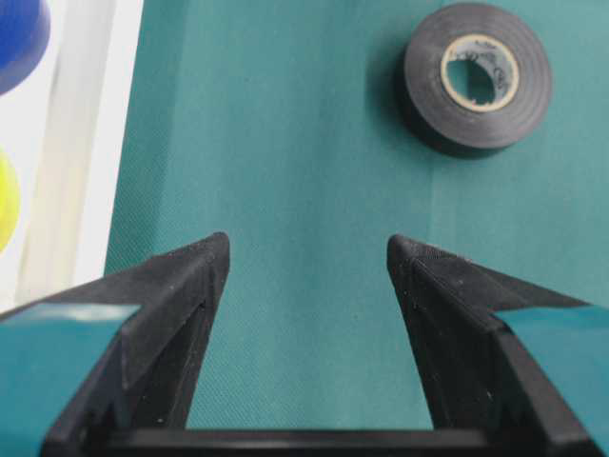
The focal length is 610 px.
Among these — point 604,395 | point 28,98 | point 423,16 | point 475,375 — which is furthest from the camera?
point 423,16

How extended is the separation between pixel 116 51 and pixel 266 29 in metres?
0.082

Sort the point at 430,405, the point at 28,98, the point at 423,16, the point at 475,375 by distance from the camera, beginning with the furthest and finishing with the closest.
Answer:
the point at 423,16 > the point at 28,98 > the point at 430,405 > the point at 475,375

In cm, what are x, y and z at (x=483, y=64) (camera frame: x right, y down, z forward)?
(9.0, -7.6, 28.7)

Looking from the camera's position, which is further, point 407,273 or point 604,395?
point 407,273

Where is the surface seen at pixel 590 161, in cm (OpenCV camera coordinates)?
(14.3, -3.0, 29.0)

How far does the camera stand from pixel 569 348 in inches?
3.46

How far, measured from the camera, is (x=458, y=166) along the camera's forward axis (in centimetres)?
28.1

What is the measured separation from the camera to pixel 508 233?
0.913 feet

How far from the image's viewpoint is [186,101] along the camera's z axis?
0.270 metres

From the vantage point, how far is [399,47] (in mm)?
288

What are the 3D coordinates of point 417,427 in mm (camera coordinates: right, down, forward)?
(52, 86, 256)

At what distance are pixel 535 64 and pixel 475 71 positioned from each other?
2.8cm

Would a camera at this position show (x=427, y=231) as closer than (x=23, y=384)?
No

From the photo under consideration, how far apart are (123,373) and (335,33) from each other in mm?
225

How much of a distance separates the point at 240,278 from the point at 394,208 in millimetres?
76

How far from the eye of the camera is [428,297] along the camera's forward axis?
0.128 metres

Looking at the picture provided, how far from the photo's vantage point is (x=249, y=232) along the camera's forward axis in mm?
262

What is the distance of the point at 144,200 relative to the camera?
0.258 metres

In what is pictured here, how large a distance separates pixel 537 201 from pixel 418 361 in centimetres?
17.1

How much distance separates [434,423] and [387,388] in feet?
0.428

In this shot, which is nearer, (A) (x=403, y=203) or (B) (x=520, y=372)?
(B) (x=520, y=372)

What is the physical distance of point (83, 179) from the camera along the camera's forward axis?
22.3 cm
